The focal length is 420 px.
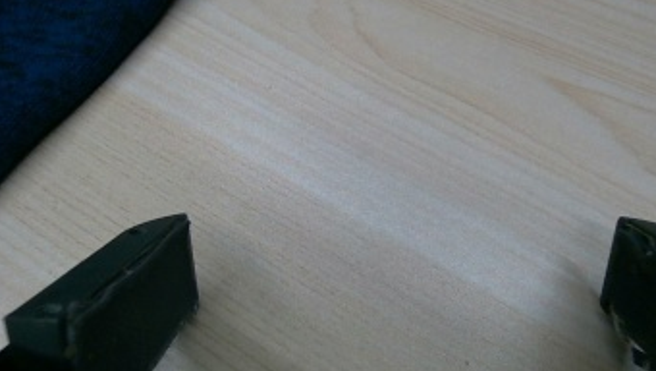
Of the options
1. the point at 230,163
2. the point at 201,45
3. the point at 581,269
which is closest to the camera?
the point at 581,269

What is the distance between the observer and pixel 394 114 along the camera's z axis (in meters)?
0.12

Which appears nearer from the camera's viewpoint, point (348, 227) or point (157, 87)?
point (348, 227)

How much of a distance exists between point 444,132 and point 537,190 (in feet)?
0.10

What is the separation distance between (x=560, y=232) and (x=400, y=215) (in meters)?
0.04

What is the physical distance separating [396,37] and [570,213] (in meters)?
0.08

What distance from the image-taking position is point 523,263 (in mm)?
96

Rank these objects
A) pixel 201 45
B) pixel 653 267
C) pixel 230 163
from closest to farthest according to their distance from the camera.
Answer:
1. pixel 653 267
2. pixel 230 163
3. pixel 201 45

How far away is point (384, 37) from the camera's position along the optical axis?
0.14 metres

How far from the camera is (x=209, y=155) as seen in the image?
11.9cm

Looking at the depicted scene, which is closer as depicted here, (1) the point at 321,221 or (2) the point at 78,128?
(1) the point at 321,221

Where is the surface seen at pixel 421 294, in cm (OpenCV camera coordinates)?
(2.2, 2.5, 9.5)

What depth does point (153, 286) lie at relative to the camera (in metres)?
0.07

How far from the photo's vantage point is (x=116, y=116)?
12.8 centimetres

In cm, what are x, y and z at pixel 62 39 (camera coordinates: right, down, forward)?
(-7.8, -4.3, 13.2)

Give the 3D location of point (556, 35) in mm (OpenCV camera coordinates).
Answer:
(74, -49, 132)

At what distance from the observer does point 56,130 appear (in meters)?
0.13

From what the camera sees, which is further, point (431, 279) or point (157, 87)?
point (157, 87)

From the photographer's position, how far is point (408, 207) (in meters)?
0.11

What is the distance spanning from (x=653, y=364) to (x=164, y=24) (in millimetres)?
160

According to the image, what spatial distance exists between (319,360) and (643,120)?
11.1 centimetres

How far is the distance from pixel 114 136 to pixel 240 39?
0.05 m

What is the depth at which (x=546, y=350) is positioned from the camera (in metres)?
0.09
